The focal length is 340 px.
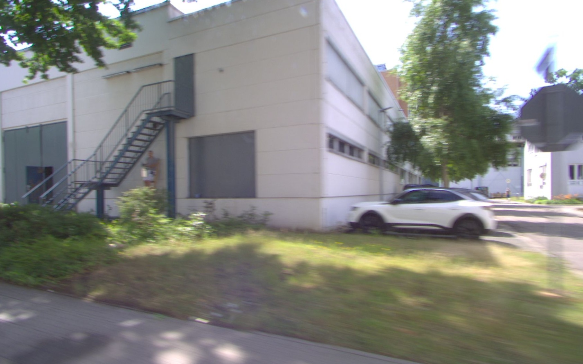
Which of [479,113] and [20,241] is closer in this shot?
[20,241]

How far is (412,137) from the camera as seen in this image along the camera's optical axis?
18481mm

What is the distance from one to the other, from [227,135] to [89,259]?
7.20m

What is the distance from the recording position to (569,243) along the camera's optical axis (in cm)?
995

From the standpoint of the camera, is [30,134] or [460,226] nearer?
[460,226]

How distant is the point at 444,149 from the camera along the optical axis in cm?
1510

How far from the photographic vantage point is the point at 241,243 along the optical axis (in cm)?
763

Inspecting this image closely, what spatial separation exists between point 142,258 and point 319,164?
6.08m

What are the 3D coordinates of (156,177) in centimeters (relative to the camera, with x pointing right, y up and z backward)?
(-540, 16, -1349)

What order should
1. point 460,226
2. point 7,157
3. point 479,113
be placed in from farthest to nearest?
point 7,157 → point 479,113 → point 460,226

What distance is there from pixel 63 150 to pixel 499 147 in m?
21.1

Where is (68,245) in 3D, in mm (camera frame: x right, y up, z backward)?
(-4237, -1164, -6307)

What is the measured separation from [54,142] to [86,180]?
306 cm

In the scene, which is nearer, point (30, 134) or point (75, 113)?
point (75, 113)

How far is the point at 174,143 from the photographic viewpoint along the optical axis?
12.5 metres

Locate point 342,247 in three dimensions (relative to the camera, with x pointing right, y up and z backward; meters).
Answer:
(1.14, -1.41, -7.59)

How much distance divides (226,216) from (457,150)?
10.6 metres

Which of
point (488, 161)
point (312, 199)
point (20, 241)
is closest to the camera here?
point (20, 241)

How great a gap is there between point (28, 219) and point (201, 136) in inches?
244

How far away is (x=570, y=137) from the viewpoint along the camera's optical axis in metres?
4.80

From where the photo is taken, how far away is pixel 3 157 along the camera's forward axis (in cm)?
1861

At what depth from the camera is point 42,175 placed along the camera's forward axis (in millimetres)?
16952

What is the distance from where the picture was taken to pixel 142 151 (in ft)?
46.6
